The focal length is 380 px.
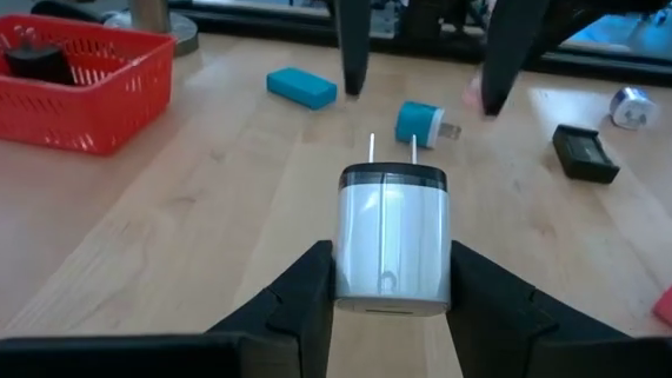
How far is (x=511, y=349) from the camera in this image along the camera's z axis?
0.065 meters

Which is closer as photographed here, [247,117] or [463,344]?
[463,344]

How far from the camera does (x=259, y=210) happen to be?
0.242m

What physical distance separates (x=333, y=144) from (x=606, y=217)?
205 mm

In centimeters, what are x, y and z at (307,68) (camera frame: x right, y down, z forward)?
(-3.1, -13.3, 42.4)

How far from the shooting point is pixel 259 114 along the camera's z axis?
1.106 feet

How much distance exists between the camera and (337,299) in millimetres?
89

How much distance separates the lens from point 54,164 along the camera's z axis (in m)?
0.264

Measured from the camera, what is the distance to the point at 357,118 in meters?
0.344

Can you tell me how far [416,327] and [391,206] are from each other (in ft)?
0.381

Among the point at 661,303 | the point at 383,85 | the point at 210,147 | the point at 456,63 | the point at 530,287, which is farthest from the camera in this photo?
the point at 456,63

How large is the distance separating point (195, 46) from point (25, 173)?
249mm

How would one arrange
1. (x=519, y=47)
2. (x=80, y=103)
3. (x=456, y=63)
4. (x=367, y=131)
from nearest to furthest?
1. (x=519, y=47)
2. (x=80, y=103)
3. (x=367, y=131)
4. (x=456, y=63)

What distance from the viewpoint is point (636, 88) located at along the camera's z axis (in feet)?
1.498

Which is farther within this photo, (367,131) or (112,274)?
(367,131)

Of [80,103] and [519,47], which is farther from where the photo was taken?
[80,103]

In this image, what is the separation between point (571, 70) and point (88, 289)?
539 mm

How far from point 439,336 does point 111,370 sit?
0.169m

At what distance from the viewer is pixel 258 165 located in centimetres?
27.9

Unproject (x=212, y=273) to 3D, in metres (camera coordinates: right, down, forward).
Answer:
(-0.065, 0.044, 0.202)

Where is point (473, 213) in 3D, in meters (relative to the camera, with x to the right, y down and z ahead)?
(0.093, 0.017, 0.253)

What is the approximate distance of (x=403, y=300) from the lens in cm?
8.5

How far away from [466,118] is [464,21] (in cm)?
21.8
